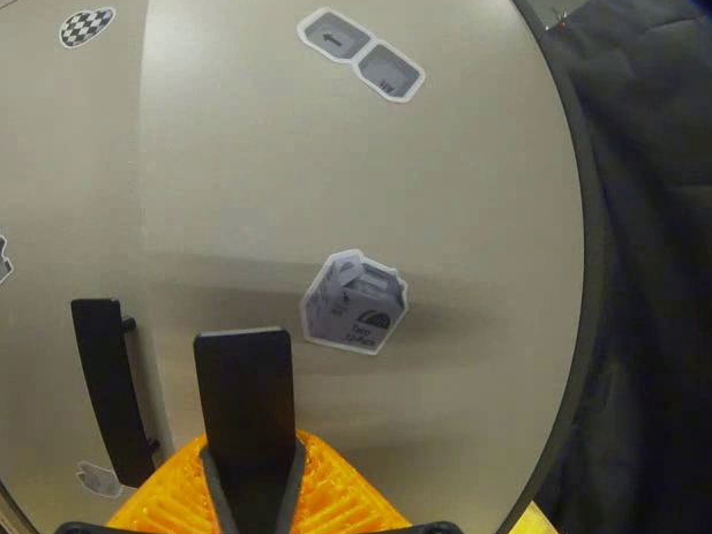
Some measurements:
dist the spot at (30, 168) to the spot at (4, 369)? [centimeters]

15.5

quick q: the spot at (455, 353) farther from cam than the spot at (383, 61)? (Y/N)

Y

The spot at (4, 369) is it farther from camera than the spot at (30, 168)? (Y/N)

Y

